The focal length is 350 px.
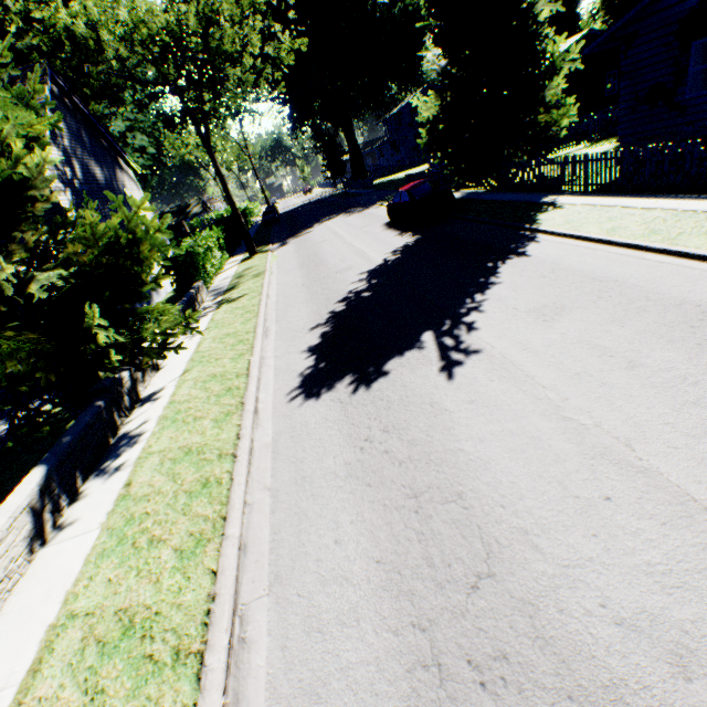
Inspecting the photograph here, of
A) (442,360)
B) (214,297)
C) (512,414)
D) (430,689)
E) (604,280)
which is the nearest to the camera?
(430,689)

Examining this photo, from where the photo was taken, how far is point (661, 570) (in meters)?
2.76

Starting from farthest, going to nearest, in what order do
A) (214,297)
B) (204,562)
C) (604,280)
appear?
(214,297) → (604,280) → (204,562)

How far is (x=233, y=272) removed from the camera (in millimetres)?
20234

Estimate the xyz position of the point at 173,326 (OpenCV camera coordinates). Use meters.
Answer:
(-4.56, -0.69, 8.98)

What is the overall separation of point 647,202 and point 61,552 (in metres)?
14.8

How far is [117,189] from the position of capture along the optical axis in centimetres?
1962

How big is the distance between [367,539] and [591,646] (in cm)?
197

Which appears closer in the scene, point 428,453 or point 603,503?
point 603,503

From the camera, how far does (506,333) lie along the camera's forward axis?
637cm

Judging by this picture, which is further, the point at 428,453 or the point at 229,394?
the point at 229,394

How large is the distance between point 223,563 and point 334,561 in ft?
4.12

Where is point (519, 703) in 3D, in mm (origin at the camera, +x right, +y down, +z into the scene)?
(1119, 2353, 2379)

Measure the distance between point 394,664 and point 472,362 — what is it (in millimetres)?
4207

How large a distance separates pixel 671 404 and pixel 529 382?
4.97 feet

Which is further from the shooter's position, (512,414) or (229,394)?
(229,394)

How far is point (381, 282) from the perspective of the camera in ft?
36.1

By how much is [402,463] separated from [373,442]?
2.00 feet

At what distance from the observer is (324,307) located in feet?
34.6

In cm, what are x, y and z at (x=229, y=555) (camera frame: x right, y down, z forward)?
(-139, 225, 395)

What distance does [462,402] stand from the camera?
16.8ft

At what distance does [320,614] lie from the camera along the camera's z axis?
10.6 feet

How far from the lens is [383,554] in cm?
354
